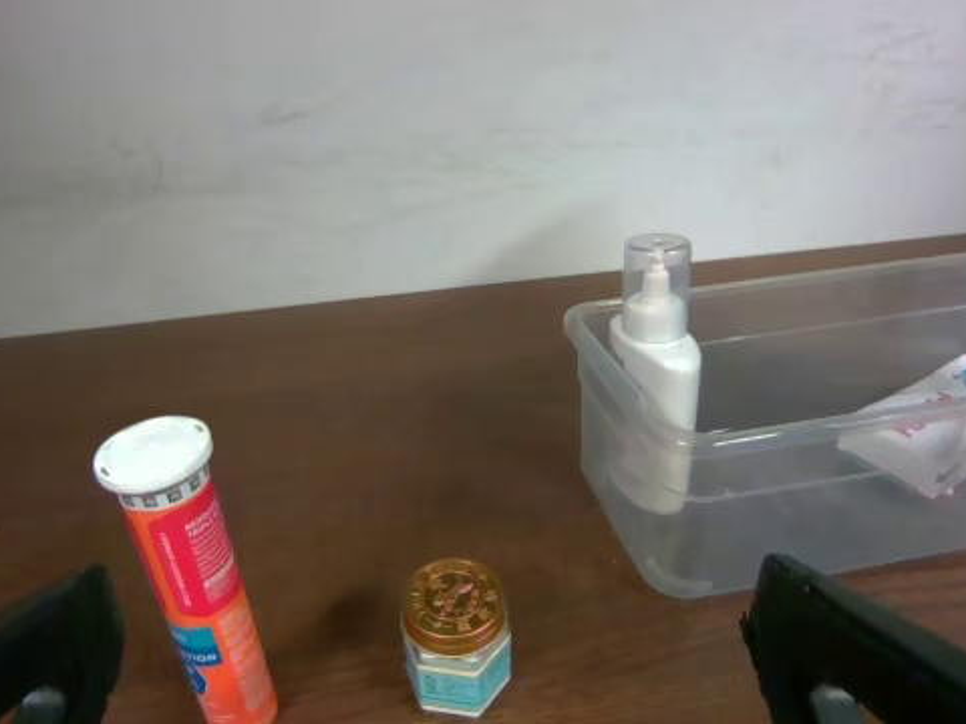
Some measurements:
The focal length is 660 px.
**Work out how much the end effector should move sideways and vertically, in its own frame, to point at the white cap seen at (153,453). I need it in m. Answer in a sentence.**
It's 0.086 m to the left and 0.039 m down in the gripper's frame.

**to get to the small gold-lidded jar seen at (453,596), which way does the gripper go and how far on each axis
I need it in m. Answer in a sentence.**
0.006 m to the right, 0.115 m down and 0.112 m forward to get there.

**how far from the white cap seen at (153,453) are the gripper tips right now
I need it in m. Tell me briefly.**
0.133 m in a straight line.

